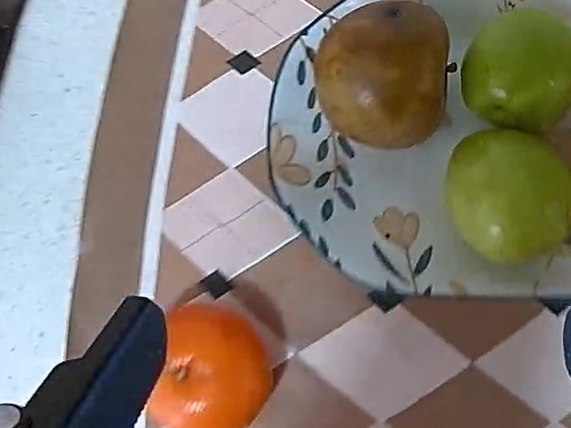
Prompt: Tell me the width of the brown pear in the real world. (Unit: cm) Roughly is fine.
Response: 5 centimetres

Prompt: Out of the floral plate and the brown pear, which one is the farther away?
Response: The floral plate

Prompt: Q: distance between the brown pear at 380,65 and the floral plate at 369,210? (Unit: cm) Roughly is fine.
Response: 8 centimetres

